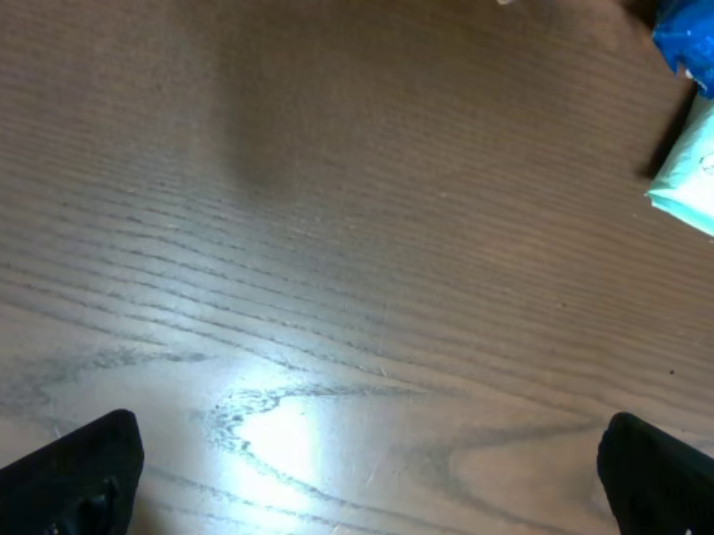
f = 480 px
Give the depth of point (500, 384) relative to the camera. 25.1 centimeters
what depth is point (689, 118) at 21.8 centimeters
What is the Euclidean distance between point (235, 186) and point (441, 104)? 9.6 centimeters
How far is point (664, 104) from me, looking through this camera? 22.7 centimeters
How far apart, point to point, are point (115, 223) and point (479, 52)? 17.2 centimeters
